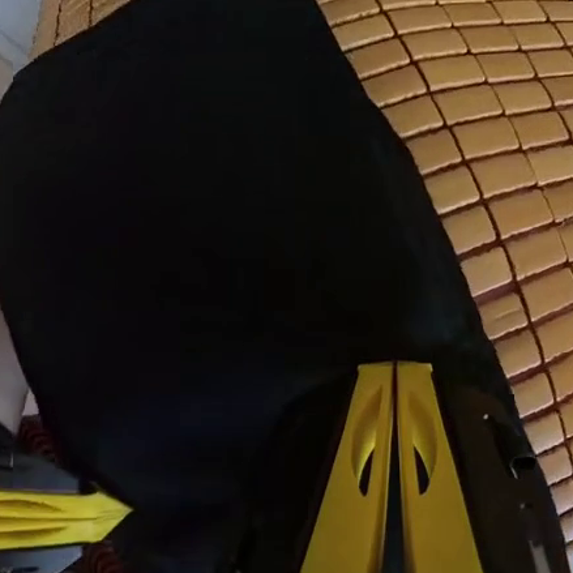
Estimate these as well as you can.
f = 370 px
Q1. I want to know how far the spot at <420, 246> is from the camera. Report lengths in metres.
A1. 0.174 metres.

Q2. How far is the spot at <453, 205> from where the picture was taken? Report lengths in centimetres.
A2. 17.8 centimetres.

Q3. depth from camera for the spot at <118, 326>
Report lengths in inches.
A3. 7.8 inches.

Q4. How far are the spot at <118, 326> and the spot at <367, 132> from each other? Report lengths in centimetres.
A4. 16.8 centimetres.

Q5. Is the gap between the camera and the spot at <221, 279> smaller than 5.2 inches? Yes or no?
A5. No.

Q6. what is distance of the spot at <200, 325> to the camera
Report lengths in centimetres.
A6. 19.0 centimetres.

